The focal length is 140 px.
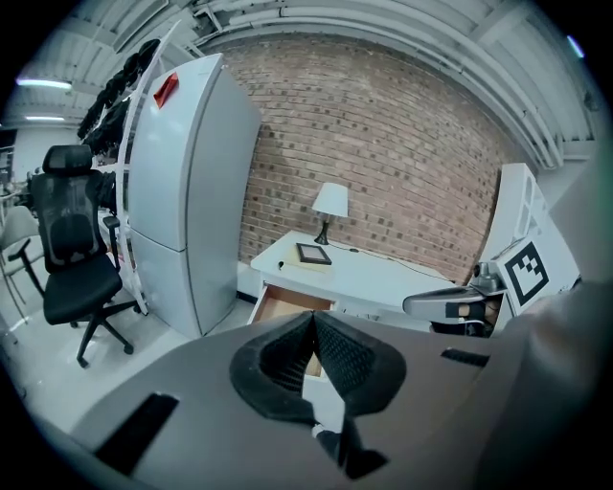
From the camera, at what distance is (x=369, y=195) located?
3.077ft

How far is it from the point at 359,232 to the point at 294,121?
928 mm

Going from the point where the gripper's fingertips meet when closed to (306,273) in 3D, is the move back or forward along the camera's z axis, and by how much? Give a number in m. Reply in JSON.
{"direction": "forward", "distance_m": 0.354}

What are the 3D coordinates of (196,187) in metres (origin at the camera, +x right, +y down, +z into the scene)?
(-0.483, -0.242, 0.513)

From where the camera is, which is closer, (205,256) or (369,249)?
(205,256)

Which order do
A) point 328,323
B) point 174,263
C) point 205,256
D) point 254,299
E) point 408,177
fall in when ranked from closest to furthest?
point 328,323 < point 174,263 < point 205,256 < point 408,177 < point 254,299

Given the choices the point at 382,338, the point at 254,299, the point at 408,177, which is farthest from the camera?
the point at 254,299

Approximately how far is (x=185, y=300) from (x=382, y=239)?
130.1 cm

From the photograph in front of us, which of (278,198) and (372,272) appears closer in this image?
(372,272)

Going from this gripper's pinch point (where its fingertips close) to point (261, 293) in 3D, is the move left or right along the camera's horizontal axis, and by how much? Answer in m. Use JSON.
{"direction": "left", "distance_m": 0.198}

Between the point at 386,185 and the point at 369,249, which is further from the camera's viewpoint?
the point at 369,249

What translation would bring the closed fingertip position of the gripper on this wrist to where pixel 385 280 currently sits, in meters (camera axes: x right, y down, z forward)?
(0.349, 0.124, 0.503)

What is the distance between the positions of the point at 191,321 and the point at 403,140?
1.797 m

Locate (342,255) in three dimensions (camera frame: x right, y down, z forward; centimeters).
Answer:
(19.5, 7.1, 81.3)

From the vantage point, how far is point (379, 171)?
0.883m

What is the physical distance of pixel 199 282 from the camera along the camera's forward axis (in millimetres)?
677

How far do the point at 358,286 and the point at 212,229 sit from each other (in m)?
0.777

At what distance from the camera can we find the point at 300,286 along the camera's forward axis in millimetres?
540

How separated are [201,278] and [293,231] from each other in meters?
0.672

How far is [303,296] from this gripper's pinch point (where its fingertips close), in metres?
0.538

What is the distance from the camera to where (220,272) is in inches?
35.03

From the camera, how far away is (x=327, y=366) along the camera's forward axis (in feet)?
0.261

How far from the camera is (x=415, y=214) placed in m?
0.932

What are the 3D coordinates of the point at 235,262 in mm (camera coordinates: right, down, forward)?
(-584, 160, 1076)

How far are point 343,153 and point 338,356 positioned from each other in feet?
3.520

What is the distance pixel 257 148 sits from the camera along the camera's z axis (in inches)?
36.03

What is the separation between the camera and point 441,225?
3.022 ft
